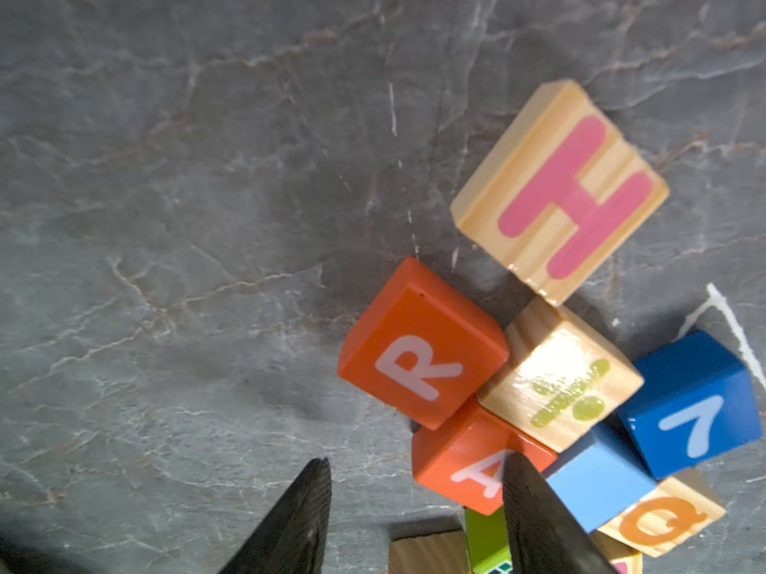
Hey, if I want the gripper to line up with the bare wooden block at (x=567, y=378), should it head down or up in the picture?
Up
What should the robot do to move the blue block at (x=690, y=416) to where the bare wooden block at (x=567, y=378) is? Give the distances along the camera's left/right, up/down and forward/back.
3.4 cm to the left, 1.1 cm up and 0.6 cm back
